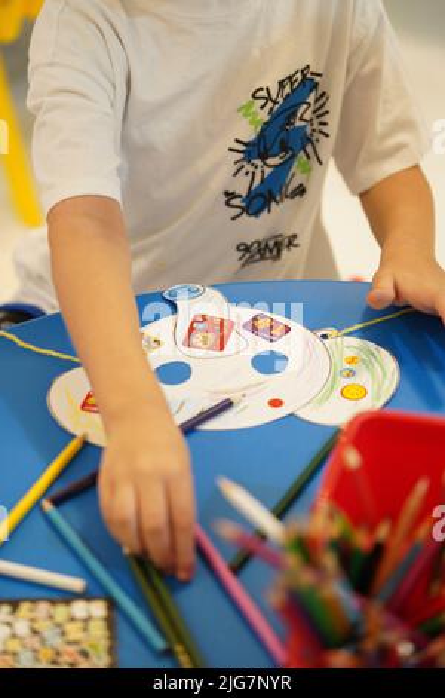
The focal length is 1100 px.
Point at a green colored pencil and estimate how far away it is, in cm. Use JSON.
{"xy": [289, 496], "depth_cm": 83.5}
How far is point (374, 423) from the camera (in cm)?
74.9
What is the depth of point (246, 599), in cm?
76.9
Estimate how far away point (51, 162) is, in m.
0.997
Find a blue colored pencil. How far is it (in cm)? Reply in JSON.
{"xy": [104, 578], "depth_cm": 78.6}
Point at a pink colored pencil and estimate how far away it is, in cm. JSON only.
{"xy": [242, 599], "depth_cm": 76.8}
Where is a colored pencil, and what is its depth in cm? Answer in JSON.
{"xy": [184, 428], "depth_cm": 90.9}
